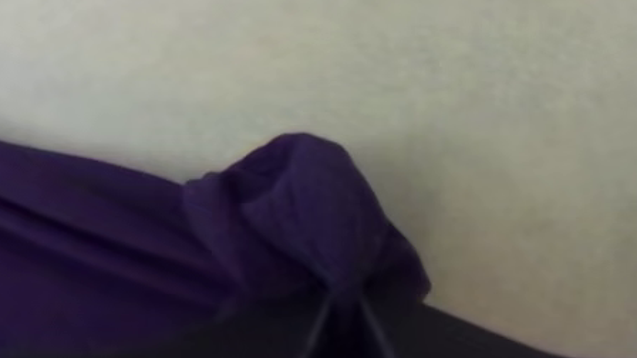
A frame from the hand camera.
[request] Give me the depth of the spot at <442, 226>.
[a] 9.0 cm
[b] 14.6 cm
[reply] b
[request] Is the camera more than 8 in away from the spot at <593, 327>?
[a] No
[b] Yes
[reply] a
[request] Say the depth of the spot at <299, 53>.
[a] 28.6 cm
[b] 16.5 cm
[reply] b
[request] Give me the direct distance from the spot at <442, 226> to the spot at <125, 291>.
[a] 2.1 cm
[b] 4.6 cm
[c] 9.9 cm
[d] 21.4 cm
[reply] c
